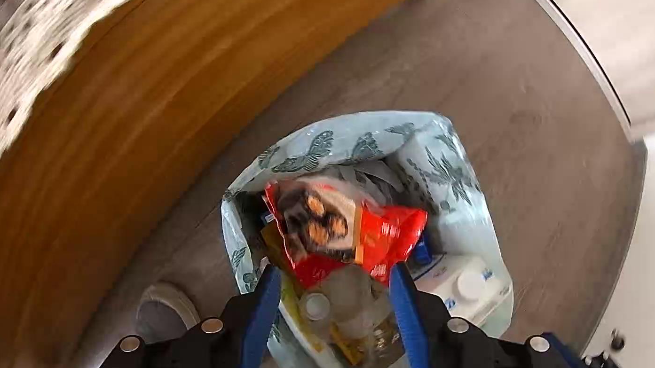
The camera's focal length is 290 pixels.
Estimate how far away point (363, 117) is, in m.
0.223
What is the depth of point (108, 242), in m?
0.239
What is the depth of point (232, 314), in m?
0.085
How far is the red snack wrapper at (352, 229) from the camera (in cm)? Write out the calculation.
Actual size ≈ 13.3 cm
Opposite edges: (280, 233), (424, 226)
Size in pixels = √((424 - 280)² + (233 - 226)²) = 144 px
Depth = focal length · actual size / size in pixels = 290 · 13.3 / 144 = 26.8 cm
